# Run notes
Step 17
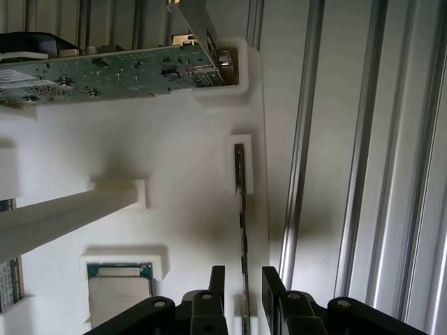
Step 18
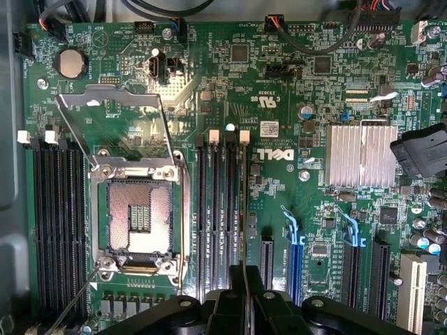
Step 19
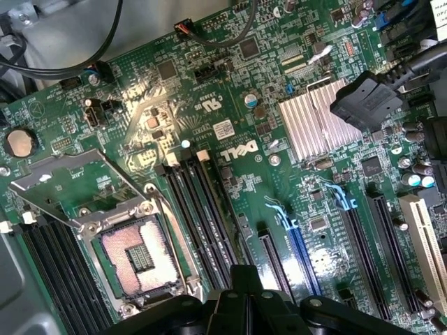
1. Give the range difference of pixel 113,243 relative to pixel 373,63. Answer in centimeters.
3.0 centimeters
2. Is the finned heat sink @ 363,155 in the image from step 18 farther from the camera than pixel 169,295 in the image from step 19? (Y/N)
N
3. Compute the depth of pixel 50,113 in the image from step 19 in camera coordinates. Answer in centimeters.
20.4 centimeters
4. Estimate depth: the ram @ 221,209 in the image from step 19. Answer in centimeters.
19.6 centimeters
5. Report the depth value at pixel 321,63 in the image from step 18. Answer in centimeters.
19.2 centimeters
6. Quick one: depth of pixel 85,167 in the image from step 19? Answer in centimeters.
20.7 centimeters
